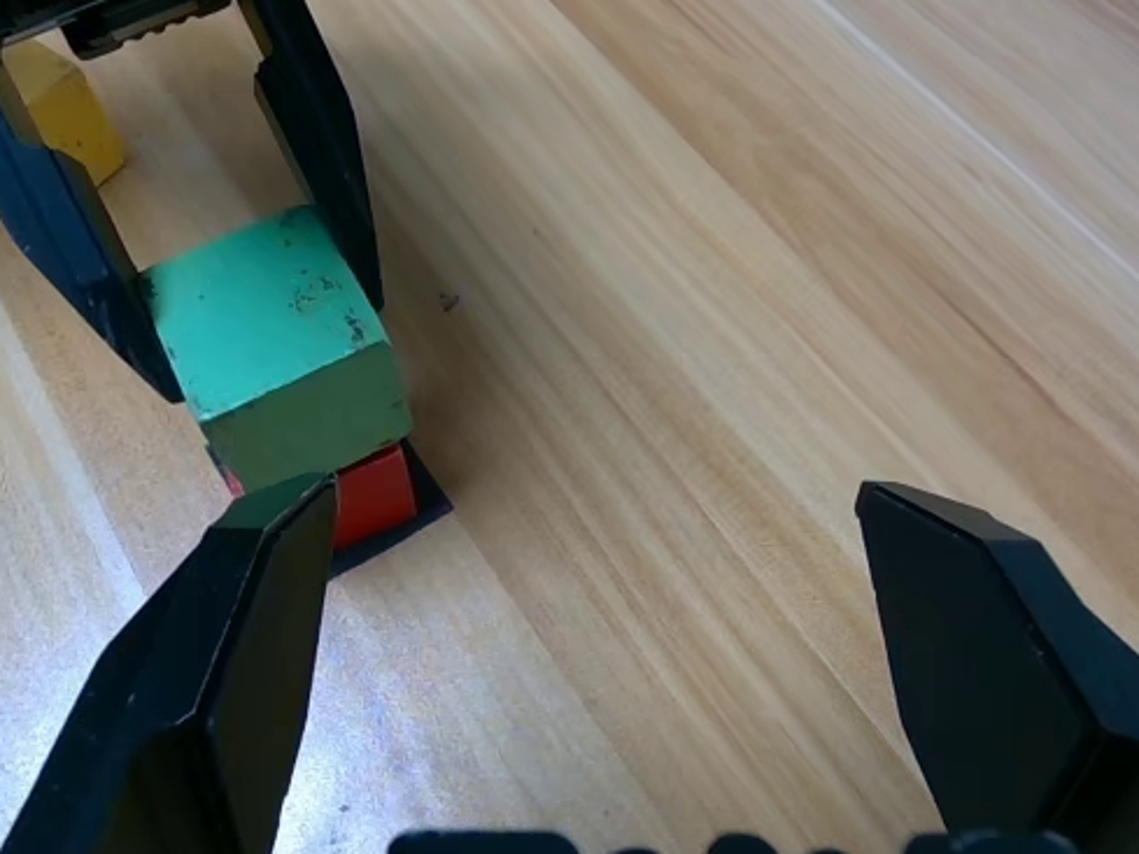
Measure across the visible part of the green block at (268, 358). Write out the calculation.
Physical span ~ 4.0 cm
Edges: (184, 395), (374, 313)
Span in pixels = sqrt((374 - 184)**2 + (395 - 313)**2) = 207 px
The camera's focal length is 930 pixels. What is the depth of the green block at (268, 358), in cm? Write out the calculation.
Distance from the camera = focal length * physical span / span in pixels = 930 * 4.0 / 207 = 18.0 cm
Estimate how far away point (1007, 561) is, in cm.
9.7
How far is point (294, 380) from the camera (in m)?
0.18
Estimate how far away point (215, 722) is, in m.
0.08
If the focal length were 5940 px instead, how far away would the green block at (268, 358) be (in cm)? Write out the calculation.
Distance from the camera = focal length * physical span / span in pixels = 5940 * 4.0 / 207 = 114.8 cm
